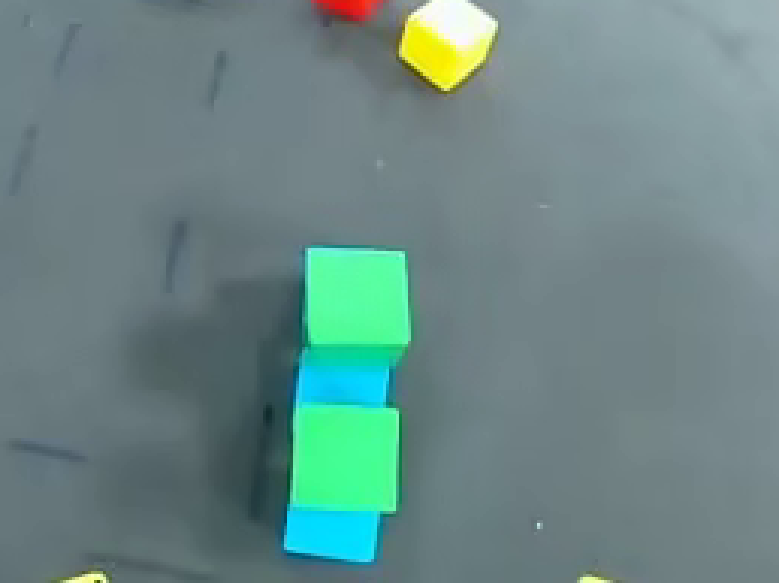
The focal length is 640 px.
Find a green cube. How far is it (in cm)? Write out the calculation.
Pixel: (342, 445)
Edges: (294, 459), (397, 459)
Size in pixels = 397 - 294 = 103 px
Physical size ≈ 2.9 cm
Distance from the camera = focal length × physical size / size in pixels = 640 × 2.9 / 103 = 18.0 cm
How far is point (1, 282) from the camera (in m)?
0.243
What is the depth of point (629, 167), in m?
0.278
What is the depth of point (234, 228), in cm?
25.5
